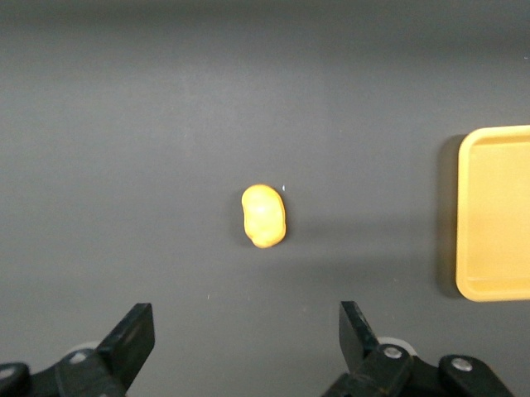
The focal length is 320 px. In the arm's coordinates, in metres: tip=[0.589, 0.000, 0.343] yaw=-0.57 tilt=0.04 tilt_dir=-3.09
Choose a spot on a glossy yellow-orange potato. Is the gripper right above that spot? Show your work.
Glossy yellow-orange potato: at (263, 211)
Spot straight below the gripper: (266, 222)
Error right in the image: about -0.004 m
Error up in the image: about 0.017 m
Image right, in the arm's axes = (cos(yaw), sin(yaw)) = (cos(-0.57), sin(-0.57)) = (0.842, -0.540)
Image up, in the arm's axes = (-sin(yaw), cos(yaw)) = (0.540, 0.842)
Move = error right * image right + error up * image up = -0.004 * (0.842, -0.540) + 0.017 * (0.540, 0.842) = (0.006, 0.016) m
New position = tip + move = (0.589, 0.000) + (0.006, 0.016) = (0.595, 0.016) m
Distance to move = sqrt(0.006^2 + 0.016^2) = 0.017 m
Lined up (within 0.02 m)? 0.017 < 0.02, so yes
